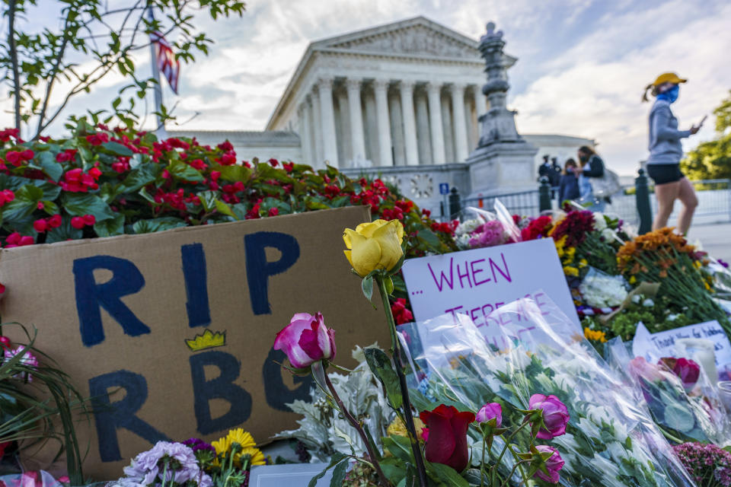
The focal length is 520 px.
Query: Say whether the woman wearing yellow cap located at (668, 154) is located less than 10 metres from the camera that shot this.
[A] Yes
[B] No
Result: A
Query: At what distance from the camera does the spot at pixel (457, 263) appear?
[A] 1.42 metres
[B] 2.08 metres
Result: B
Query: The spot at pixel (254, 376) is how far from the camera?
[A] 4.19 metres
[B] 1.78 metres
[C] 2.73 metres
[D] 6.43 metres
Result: B
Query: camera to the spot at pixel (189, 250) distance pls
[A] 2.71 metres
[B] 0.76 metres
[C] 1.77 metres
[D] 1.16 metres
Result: C
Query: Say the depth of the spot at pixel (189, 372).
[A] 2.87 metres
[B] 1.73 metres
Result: B
